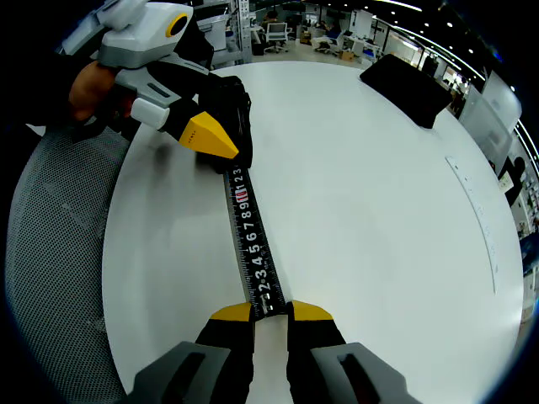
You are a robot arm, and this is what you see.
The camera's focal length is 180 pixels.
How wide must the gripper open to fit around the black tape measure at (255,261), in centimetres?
2.3 cm.
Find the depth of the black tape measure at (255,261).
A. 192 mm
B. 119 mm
B.
